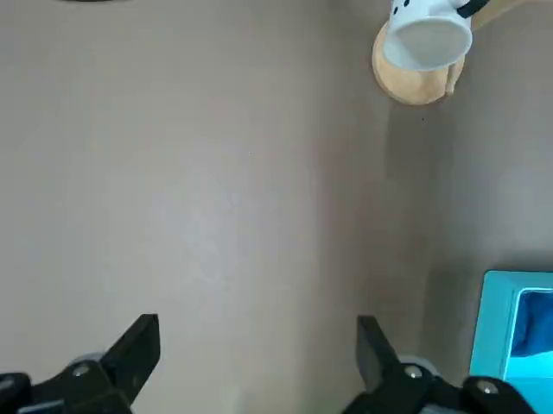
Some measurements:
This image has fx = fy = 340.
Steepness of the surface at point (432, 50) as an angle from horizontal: 70°
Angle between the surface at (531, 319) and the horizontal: 12°
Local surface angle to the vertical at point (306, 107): 90°
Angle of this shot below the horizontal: 81°
